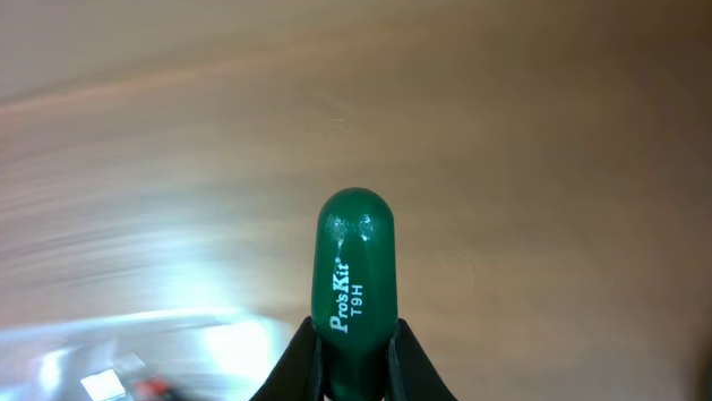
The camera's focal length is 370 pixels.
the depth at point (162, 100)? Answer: roughly 42.9cm
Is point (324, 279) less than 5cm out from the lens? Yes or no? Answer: no
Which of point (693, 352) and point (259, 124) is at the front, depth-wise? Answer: point (693, 352)
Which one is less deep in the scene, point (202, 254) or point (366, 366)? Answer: point (366, 366)
